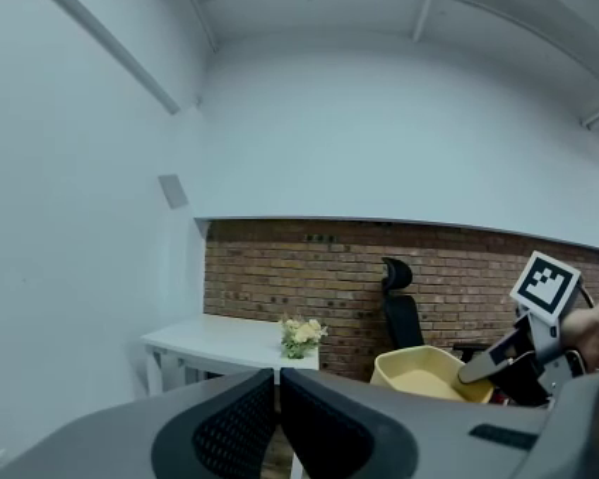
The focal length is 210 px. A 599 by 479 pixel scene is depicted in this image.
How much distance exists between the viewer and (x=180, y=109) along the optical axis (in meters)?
1.243

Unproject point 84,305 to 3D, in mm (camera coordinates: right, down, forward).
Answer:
(-966, 276, 651)

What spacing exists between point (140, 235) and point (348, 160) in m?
1.314

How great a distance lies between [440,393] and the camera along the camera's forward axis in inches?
9.00

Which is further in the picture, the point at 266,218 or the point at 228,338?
the point at 266,218

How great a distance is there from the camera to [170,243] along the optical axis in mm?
1262

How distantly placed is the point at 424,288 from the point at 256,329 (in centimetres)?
109.7

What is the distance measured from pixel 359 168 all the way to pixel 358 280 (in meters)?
0.691

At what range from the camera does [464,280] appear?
50.34 inches

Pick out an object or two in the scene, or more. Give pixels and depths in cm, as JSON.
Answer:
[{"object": "container", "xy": [421, 370], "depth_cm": 26.8}]

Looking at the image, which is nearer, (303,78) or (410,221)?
(410,221)

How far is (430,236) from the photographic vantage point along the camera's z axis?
4.404 feet

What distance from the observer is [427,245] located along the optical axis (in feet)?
4.385

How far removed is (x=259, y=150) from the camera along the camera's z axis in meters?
1.358

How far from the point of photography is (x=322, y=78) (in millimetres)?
1411

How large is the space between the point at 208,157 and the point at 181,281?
2.883 feet

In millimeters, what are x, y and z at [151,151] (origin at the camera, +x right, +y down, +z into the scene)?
(-883, -566, 1099)

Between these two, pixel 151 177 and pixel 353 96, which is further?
pixel 353 96
